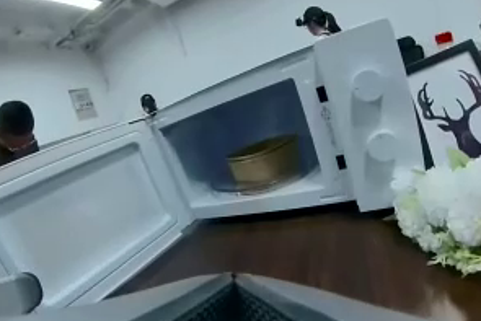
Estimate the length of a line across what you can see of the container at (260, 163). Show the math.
Actual size ≈ 15.4 cm
Edges: (232, 176), (299, 152)
Size in the image = √((299 - 232)² + (176 - 152)²) = 71 px
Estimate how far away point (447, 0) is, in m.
2.516
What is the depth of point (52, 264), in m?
0.287
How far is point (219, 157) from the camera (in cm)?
64.9
